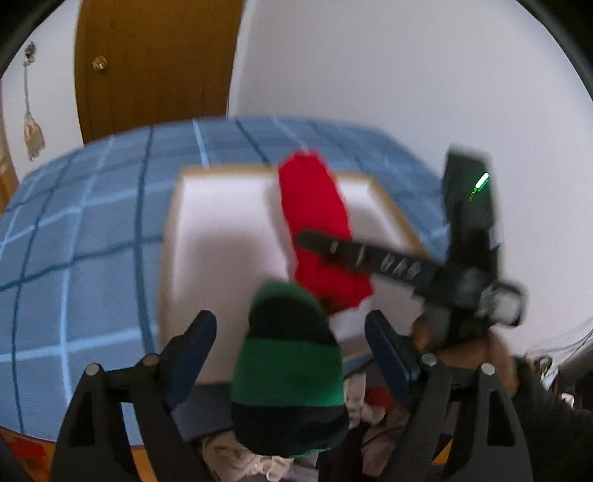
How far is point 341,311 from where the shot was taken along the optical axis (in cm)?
21.7

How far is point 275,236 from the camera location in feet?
0.907

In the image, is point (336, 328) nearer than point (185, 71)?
Yes

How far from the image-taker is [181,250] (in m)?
0.229

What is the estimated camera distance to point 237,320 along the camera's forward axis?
20.3 cm

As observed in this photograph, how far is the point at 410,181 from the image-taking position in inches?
18.94

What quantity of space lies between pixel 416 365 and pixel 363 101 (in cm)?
92.6

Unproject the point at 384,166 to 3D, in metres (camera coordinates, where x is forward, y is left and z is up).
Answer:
(0.493, -0.226, 0.212)

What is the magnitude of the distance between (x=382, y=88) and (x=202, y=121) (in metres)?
0.640

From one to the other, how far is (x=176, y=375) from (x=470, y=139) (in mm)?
857

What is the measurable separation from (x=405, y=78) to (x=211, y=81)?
3.380ft

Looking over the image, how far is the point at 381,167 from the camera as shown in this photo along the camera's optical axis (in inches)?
19.11

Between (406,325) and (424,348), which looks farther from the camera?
(406,325)

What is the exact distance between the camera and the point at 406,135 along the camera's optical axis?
2.168 ft

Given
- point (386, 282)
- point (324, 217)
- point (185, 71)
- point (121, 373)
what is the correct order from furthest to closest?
point (185, 71) > point (386, 282) > point (324, 217) > point (121, 373)

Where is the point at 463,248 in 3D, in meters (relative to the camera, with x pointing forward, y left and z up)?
(0.113, -0.107, 0.003)

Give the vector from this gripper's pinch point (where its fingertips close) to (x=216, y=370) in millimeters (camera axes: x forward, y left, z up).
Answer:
(38, 64, -65)

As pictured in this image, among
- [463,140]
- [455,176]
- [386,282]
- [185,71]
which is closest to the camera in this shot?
[455,176]

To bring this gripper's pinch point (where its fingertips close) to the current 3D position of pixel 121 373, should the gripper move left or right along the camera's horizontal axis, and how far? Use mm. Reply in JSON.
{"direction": "left", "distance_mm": 68}

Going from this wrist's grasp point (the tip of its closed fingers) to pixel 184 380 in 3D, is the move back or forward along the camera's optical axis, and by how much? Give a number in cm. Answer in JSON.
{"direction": "back", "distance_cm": 5.5}

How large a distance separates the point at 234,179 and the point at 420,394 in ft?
1.066

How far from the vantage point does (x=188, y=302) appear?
0.655 feet

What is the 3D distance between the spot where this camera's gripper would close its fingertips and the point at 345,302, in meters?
0.090

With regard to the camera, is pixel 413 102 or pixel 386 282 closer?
pixel 386 282

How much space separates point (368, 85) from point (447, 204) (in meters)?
0.830

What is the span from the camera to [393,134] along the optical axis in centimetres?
69.8

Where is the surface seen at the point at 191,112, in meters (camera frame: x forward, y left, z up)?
(1.043, 0.581, 0.818)
